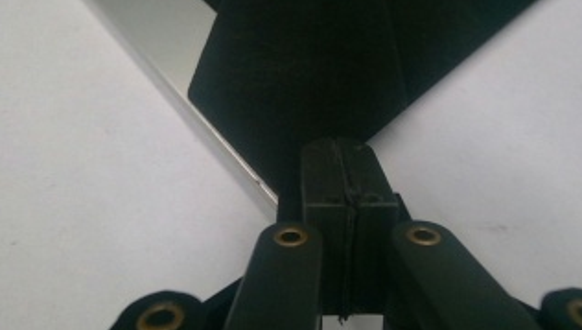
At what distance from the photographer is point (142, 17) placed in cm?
14.5

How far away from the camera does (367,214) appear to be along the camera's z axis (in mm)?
72

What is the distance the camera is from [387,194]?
7.5 cm

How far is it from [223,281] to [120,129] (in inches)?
2.27

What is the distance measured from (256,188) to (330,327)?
4.2cm

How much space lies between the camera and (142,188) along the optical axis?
116 mm

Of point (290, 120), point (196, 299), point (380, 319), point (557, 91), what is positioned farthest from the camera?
point (557, 91)

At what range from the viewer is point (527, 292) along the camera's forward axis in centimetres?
10.2

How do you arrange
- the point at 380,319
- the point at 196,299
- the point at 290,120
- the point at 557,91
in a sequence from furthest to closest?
the point at 557,91, the point at 290,120, the point at 380,319, the point at 196,299

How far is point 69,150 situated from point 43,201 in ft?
0.055

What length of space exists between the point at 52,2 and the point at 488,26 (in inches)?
6.38

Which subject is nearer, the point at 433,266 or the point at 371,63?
the point at 433,266

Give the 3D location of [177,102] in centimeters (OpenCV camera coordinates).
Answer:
(-3.6, -2.0, 12.9)

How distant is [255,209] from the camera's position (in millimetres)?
112

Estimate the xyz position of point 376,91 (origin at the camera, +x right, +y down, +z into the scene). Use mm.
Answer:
(28, -24, 128)

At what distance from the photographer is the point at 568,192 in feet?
0.371

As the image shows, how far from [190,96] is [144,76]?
1.9 cm

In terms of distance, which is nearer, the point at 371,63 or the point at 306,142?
the point at 306,142

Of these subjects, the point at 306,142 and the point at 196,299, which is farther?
the point at 306,142

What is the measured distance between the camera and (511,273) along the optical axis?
104mm

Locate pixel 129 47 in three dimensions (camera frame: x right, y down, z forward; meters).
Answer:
(-0.056, -0.041, 0.139)

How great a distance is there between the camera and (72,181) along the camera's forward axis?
0.118 metres

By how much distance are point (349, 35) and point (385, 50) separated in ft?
0.051
